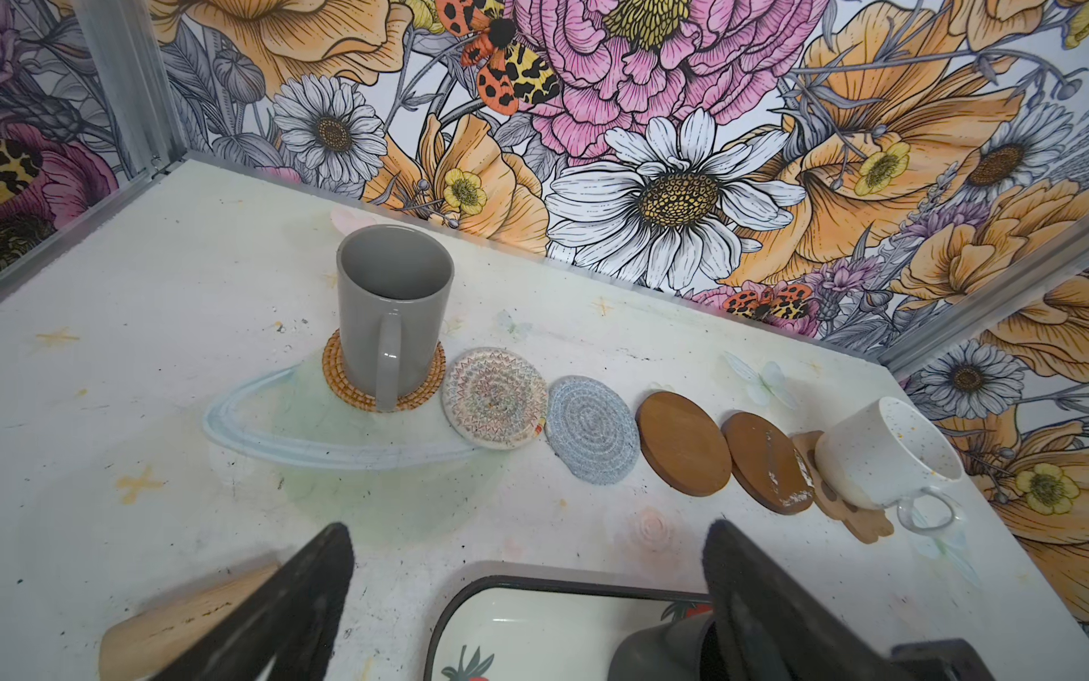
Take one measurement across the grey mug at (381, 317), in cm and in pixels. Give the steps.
Physical size ≈ 7.2 cm
Edges: (340, 319), (443, 315)
Size in pixels = √((443 - 340)² + (319 - 315)²) = 103 px
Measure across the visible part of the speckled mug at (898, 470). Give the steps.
Physical size ≈ 11.5 cm
Edges: (862, 507), (939, 430)
Size in pixels = √((939 - 862)² + (507 - 430)²) = 109 px
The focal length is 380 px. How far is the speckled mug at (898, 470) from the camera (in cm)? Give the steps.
Depth = focal length · physical size / size in pixels = 380 · 11.5 / 109 = 40.1 cm
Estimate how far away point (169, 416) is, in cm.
27.4
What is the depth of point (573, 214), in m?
0.540
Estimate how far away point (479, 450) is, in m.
0.336
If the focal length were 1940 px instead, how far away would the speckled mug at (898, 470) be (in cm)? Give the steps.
Depth = focal length · physical size / size in pixels = 1940 · 11.5 / 109 = 204.7 cm
